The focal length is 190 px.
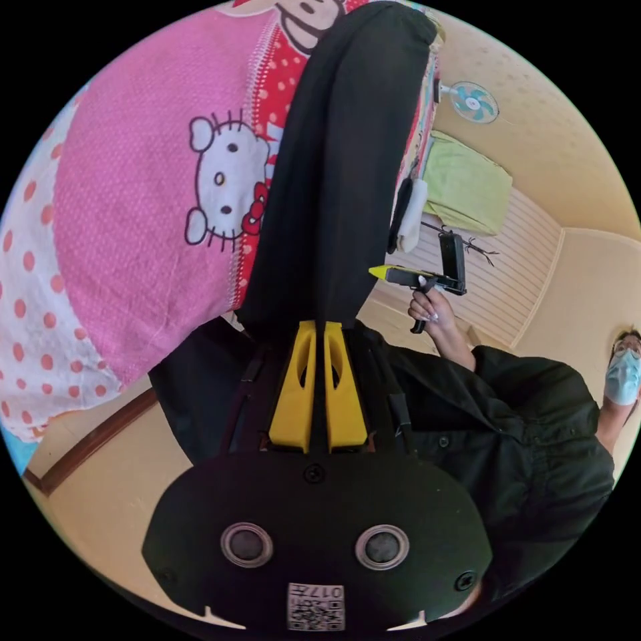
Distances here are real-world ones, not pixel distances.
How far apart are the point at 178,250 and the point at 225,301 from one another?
6.9 cm

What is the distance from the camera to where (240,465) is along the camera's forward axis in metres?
0.047

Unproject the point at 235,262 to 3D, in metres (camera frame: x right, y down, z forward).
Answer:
(-0.068, -0.050, 0.131)

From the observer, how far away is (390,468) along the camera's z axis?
0.047m

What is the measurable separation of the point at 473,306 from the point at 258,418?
9.639ft

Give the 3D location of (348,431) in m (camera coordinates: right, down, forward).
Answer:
(0.009, 0.039, 0.064)

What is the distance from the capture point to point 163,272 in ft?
0.272

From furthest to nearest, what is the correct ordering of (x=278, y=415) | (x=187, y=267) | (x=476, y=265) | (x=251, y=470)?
1. (x=476, y=265)
2. (x=187, y=267)
3. (x=278, y=415)
4. (x=251, y=470)

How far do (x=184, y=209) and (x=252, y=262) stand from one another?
77 mm

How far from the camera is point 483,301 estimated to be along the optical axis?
2.015 metres

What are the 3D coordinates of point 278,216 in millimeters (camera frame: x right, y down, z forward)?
(-37, -89, 134)

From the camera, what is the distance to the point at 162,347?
113 millimetres

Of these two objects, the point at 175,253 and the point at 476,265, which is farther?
the point at 476,265

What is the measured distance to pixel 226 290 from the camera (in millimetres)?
142

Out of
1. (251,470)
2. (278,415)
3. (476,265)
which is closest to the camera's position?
(251,470)

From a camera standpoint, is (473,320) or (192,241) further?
(473,320)

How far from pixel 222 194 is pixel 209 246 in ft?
0.113

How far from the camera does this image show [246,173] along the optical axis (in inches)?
3.65

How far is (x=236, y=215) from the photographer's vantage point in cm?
10.7

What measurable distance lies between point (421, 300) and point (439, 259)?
2.230 metres

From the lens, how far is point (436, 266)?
2070 mm

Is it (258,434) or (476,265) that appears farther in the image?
(476,265)
